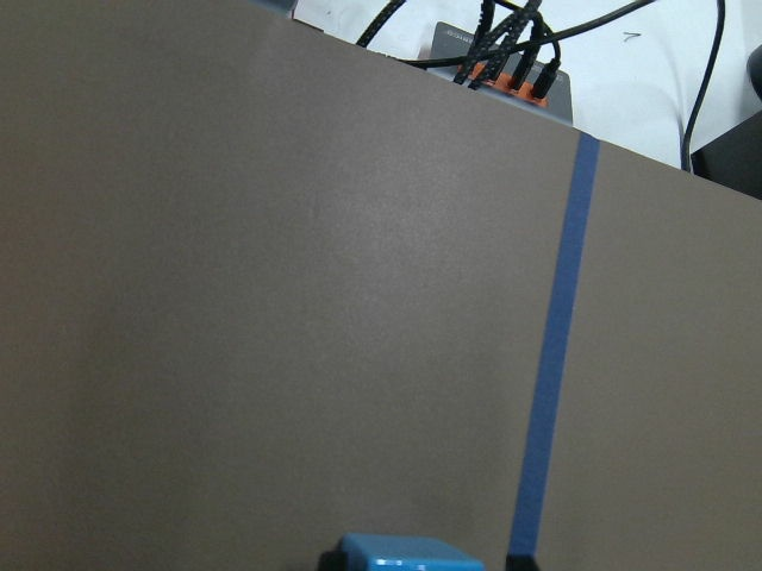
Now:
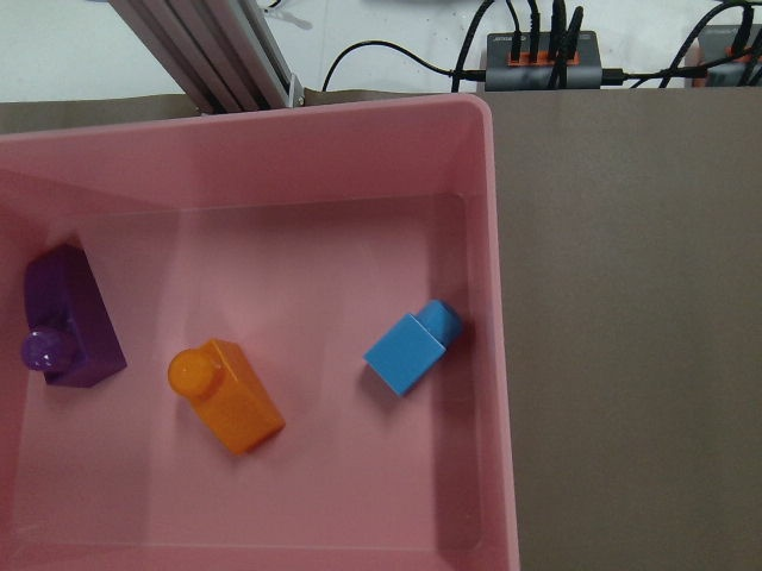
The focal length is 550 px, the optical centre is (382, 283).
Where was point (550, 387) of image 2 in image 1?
out of view
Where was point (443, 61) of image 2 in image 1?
out of view
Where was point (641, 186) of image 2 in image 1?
[207, 167]
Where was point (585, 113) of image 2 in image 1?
[164, 19]
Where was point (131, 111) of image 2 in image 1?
out of view
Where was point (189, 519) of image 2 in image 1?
out of view
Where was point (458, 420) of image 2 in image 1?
out of view
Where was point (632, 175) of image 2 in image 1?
[201, 145]
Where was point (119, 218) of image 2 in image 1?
out of view
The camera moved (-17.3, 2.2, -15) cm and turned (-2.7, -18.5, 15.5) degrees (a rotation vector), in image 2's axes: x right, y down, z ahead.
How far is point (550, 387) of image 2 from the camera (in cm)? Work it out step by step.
In image 1: out of view, so can't triangulate
Estimated depth ≈ 33.1 cm
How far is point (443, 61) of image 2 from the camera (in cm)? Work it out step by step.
In image 1: out of view, so can't triangulate
Estimated depth ≈ 51.4 cm
